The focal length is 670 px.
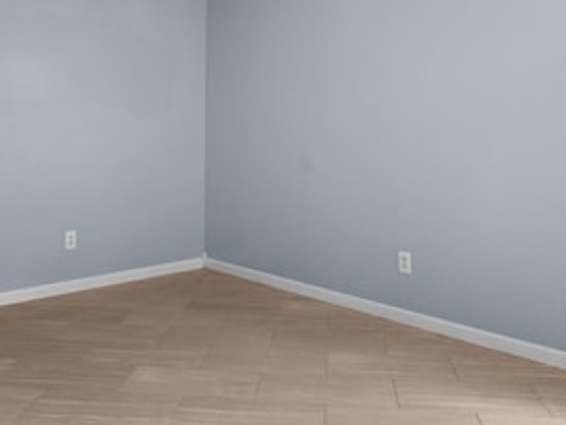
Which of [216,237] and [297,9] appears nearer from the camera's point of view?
[297,9]

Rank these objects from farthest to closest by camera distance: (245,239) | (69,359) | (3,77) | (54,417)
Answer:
1. (245,239)
2. (3,77)
3. (69,359)
4. (54,417)

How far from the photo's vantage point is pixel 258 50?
5.13 meters

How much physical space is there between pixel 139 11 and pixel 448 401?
364 cm

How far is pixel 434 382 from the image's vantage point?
338 centimetres

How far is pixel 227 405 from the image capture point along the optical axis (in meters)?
3.08

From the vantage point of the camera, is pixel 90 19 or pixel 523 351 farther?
pixel 90 19

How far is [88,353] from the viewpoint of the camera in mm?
3718

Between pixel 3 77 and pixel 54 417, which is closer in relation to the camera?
pixel 54 417

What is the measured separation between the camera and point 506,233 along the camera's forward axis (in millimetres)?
3742

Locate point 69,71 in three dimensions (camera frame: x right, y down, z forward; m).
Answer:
(-1.58, -1.05, 4.80)

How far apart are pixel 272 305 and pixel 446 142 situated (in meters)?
1.66

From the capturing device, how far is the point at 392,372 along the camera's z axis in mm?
3507

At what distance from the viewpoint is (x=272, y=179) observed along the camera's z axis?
203 inches

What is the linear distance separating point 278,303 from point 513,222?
176cm

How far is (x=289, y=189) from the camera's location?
5023 millimetres

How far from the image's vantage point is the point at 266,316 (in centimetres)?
447

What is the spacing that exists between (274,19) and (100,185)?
1.84 meters

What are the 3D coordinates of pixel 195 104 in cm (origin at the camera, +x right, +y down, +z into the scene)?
(-75, -93, 560)

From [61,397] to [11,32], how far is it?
261 cm

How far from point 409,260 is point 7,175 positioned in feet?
9.11

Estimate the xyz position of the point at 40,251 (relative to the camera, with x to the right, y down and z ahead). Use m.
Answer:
(-1.74, 0.27, 4.81)

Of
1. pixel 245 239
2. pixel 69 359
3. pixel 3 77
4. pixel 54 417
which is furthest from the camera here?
pixel 245 239
